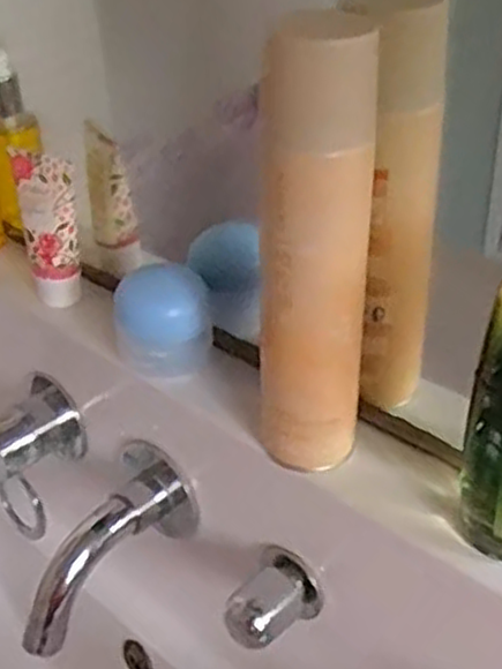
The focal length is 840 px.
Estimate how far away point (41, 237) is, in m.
0.542
